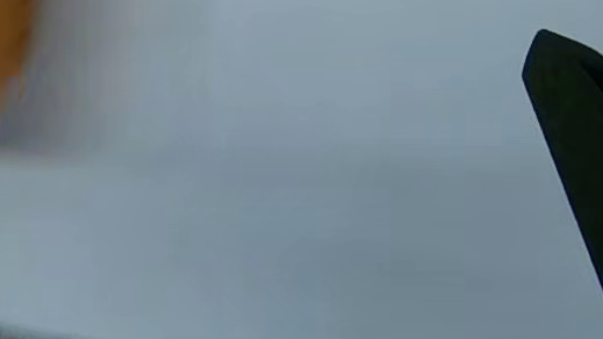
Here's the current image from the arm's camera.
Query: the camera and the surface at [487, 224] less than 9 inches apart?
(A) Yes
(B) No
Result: (B) No
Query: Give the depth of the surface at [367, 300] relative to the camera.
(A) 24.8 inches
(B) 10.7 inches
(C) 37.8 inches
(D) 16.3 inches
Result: (D) 16.3 inches
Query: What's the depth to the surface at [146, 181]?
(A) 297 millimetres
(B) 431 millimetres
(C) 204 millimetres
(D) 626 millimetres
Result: (B) 431 millimetres
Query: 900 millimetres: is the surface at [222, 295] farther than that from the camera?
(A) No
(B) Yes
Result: (A) No
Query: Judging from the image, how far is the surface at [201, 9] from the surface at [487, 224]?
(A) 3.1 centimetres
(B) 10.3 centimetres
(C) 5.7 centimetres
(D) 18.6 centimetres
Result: (D) 18.6 centimetres
